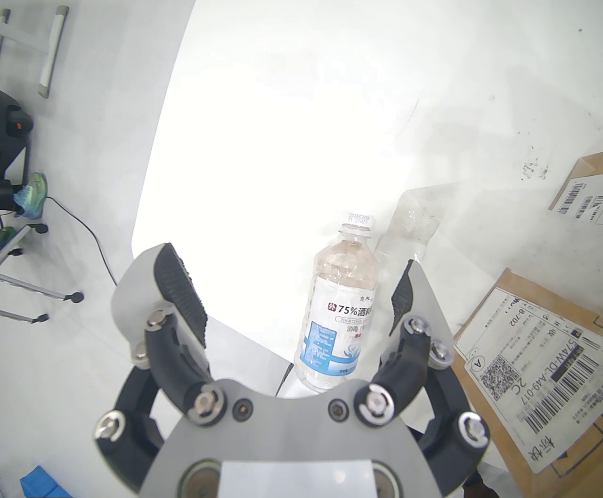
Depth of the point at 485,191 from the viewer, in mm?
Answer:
209 mm
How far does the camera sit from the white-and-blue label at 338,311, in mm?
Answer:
202 mm
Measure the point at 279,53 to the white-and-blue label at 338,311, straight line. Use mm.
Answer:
271 mm
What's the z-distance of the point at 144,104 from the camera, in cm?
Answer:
93.9 cm
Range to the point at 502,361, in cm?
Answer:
16.8 cm
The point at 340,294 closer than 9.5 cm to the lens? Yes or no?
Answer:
No
